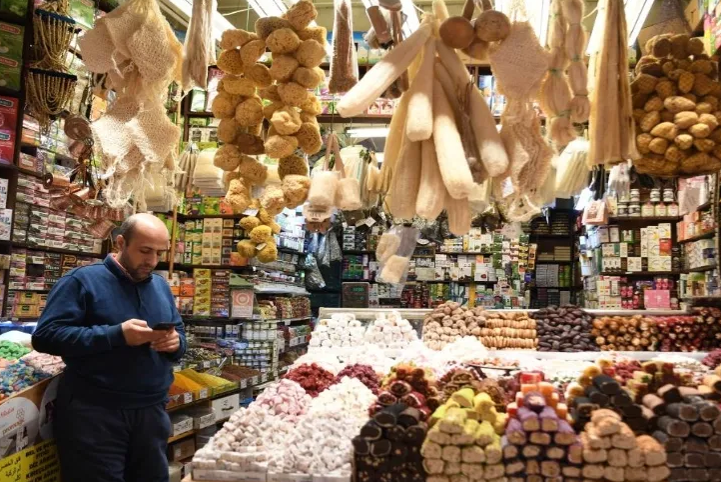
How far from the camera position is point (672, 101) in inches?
93.5

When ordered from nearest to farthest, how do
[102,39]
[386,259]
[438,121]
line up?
[438,121]
[102,39]
[386,259]

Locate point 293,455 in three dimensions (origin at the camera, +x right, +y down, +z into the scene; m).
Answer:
(-0.23, 0.73, 2.06)

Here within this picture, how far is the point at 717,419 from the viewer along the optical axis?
177 cm

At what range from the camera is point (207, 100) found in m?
6.34

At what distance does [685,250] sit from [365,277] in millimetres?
4107

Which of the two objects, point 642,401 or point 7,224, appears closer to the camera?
point 642,401

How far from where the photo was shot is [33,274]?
4.61 metres

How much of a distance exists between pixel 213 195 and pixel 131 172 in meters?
1.31

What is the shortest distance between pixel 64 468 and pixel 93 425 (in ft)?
0.90

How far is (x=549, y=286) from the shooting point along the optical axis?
897 centimetres

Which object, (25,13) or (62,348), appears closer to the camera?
(62,348)

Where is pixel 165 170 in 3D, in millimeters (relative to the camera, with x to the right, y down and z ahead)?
(-961, -347, 2990)

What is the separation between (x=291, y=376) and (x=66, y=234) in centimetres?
287

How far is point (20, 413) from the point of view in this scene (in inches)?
104

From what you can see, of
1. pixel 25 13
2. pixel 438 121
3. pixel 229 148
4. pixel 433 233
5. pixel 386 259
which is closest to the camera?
pixel 438 121

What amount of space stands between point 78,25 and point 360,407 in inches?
153

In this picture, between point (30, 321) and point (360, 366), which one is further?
point (30, 321)

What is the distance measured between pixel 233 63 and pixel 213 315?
12.6 ft

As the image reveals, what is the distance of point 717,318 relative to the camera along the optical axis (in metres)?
3.72

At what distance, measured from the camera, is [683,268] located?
6.50 m

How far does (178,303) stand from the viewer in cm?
620

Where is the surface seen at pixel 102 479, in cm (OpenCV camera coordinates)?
(-115, 106, 271)
